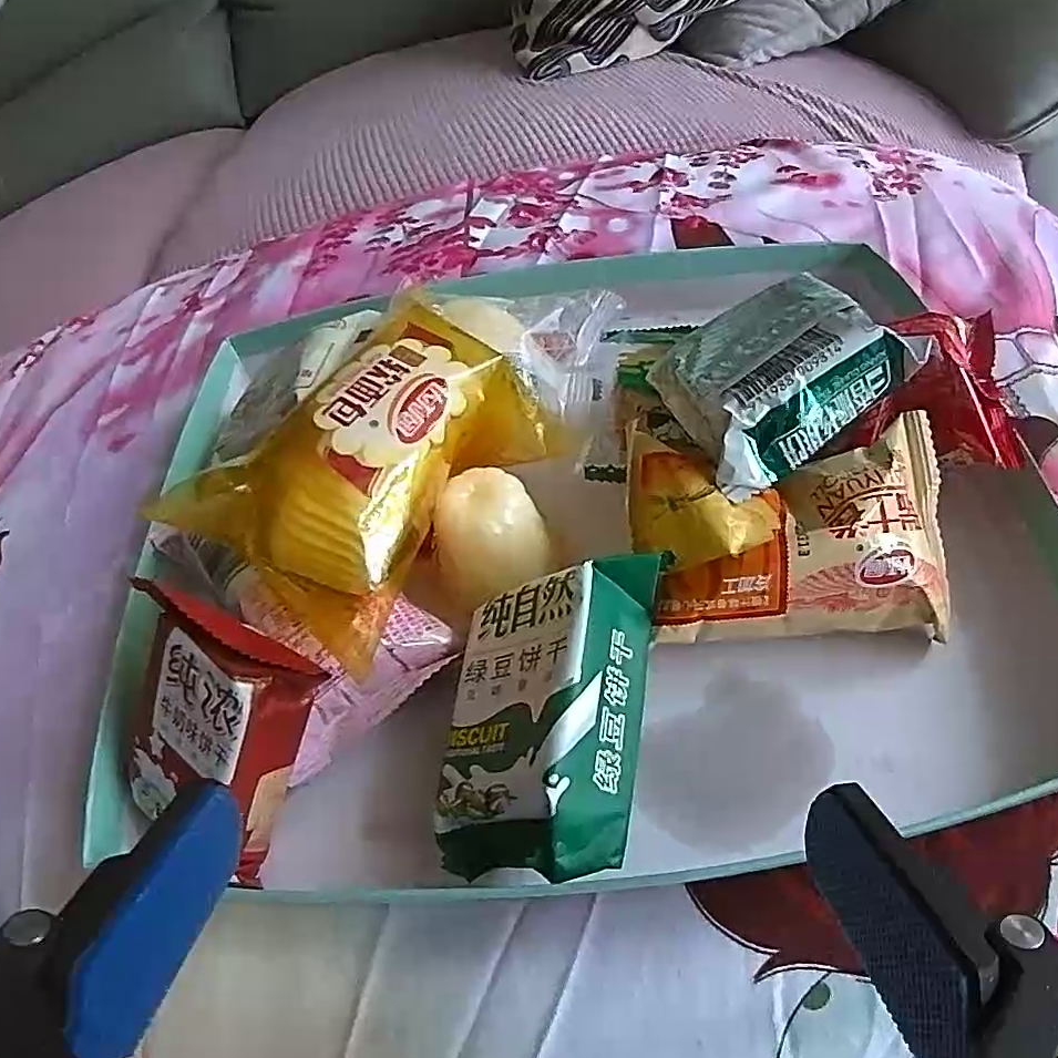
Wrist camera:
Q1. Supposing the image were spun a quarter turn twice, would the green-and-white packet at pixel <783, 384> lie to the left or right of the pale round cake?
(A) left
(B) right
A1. (A)

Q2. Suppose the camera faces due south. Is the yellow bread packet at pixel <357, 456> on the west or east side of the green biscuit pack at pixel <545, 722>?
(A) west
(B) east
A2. (B)

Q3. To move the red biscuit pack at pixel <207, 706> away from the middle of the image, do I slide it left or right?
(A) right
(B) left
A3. (B)

